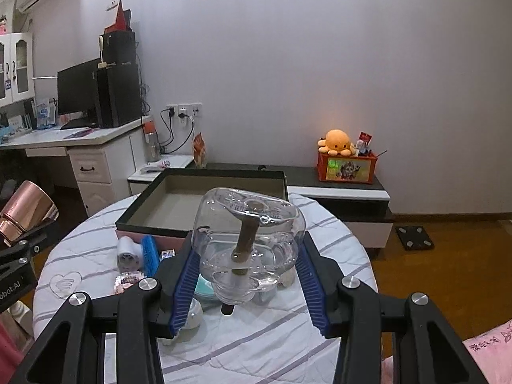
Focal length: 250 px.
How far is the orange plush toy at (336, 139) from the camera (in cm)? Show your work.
True size ≈ 13.8 cm
Edges: (336, 155), (337, 129)
Apparent size = sqrt((337 - 336)^2 + (155 - 129)^2) = 26 px
Distance = focal length * true size / apparent size = 250 * 13.8 / 26 = 132.7 cm
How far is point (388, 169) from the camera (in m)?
1.449
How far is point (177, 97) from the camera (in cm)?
148.2
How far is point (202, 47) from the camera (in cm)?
133.3
